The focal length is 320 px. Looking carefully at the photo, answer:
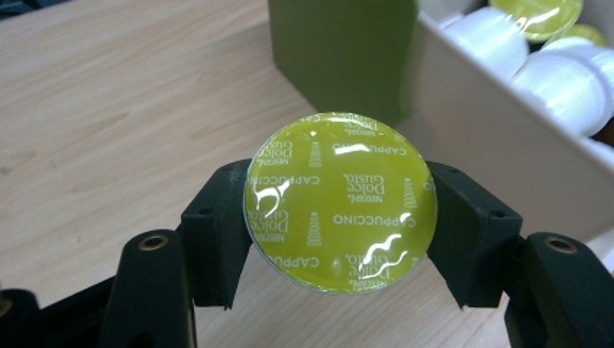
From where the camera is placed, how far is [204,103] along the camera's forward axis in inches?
10.46

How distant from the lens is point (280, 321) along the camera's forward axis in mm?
180

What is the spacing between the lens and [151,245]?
0.222 ft

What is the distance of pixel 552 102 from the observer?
14.8cm

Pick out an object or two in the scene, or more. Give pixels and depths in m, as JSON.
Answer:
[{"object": "green-lidded coffee capsule", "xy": [342, 212], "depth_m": 0.075}]

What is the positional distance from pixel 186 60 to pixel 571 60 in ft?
0.937

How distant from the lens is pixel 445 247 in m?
0.083

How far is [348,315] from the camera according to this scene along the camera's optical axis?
182 millimetres

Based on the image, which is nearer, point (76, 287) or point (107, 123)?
point (76, 287)

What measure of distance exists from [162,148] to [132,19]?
0.180m

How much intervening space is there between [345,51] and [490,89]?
0.292ft

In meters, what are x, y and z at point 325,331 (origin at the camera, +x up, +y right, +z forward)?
(-0.089, 0.010, 0.178)

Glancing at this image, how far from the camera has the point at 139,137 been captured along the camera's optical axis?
0.812ft

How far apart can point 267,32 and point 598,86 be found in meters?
0.264

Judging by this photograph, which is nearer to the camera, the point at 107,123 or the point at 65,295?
the point at 65,295

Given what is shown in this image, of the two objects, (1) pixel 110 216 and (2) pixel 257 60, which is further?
(2) pixel 257 60

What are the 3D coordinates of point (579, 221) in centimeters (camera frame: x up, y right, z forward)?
(-1.8, 10.6, 12.1)

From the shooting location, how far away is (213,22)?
324 mm
